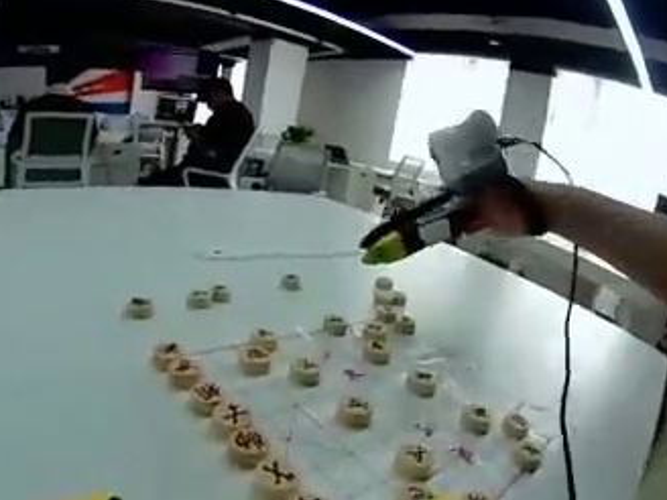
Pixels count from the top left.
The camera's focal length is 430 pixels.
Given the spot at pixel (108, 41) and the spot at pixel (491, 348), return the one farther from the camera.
spot at pixel (108, 41)
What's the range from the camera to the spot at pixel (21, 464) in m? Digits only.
0.17
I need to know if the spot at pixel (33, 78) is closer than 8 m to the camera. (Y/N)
Y
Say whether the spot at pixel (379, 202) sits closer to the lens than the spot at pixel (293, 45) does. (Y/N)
Y
